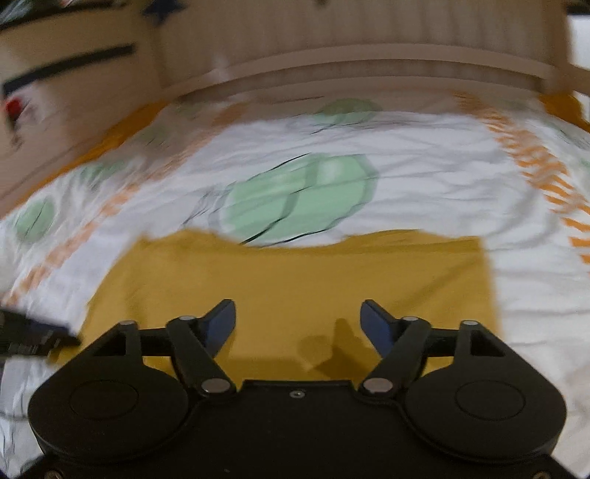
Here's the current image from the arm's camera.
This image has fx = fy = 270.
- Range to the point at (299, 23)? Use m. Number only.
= 0.816
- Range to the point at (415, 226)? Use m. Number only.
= 0.262
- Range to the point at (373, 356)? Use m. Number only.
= 0.155
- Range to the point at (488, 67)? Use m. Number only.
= 0.687
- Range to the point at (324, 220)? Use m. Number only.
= 0.311
